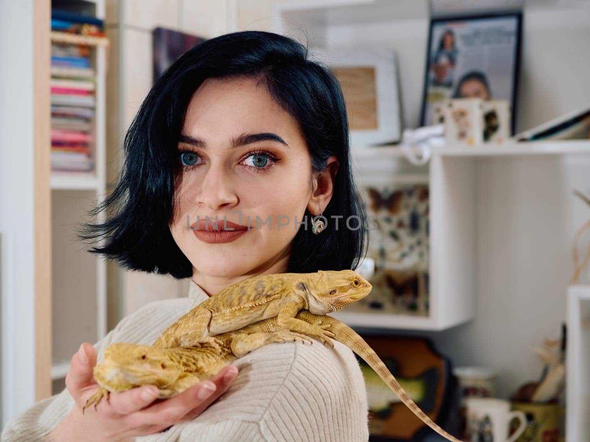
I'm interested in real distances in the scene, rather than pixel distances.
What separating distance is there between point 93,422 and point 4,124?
38.6 inches

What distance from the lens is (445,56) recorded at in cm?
216

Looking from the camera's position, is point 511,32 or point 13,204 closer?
point 13,204

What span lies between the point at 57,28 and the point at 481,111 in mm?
1163

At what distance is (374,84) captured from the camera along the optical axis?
7.25 ft

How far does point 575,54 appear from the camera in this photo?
210 centimetres

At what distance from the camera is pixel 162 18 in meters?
2.12

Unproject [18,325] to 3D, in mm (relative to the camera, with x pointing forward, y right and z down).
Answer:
(1453, -576, 219)

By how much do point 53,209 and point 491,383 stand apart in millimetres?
1337

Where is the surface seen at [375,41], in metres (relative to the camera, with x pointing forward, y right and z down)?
(2.30, 0.26, -0.59)

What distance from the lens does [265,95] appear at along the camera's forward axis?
743 millimetres

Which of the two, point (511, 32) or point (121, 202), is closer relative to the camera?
point (121, 202)

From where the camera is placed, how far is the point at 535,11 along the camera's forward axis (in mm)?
2125

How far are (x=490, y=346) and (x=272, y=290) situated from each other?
1720mm

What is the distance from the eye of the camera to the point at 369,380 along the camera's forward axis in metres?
2.05

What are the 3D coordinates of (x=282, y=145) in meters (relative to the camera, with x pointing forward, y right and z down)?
(0.75, -0.01, -0.08)

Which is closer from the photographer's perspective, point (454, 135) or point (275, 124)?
point (275, 124)

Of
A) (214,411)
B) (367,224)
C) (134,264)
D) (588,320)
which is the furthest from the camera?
(588,320)

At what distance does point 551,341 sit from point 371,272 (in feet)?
1.86

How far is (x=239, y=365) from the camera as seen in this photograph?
0.67 metres

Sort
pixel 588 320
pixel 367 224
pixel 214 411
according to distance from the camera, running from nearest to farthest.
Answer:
pixel 214 411, pixel 367 224, pixel 588 320

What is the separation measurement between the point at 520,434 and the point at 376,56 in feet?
3.95

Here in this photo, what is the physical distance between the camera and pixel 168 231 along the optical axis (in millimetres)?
847
